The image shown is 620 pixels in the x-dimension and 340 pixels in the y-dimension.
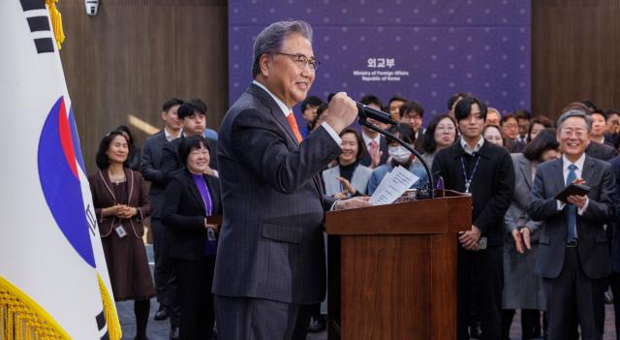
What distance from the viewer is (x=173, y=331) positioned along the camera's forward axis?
34.7ft

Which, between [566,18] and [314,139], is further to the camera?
[566,18]

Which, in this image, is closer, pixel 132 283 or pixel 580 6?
pixel 132 283

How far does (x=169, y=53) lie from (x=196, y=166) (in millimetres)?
8671

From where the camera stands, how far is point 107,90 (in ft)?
59.8

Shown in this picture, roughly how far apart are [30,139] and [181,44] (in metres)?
13.9

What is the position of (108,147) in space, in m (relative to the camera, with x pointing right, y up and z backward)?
(-1.35, 0.15, -10.60)

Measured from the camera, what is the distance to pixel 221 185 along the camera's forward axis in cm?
522

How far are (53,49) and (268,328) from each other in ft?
3.60

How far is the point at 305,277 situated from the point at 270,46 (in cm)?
75

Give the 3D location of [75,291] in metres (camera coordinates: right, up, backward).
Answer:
(-0.68, -0.35, -4.56)

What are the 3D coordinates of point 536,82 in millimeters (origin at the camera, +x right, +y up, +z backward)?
(2669, 1029, -18681)

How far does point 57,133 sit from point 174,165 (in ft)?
21.6

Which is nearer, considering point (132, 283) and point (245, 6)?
point (132, 283)

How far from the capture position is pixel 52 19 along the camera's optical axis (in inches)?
194

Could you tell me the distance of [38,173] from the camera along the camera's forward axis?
14.5 ft

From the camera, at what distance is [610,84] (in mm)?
18563

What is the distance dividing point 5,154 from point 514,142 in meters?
9.57

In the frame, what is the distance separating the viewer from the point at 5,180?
436 centimetres

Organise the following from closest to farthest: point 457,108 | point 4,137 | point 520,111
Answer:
point 4,137
point 457,108
point 520,111

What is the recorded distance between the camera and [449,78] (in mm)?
17514

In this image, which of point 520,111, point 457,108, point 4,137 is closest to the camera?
point 4,137

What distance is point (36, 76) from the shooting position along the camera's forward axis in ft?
14.9
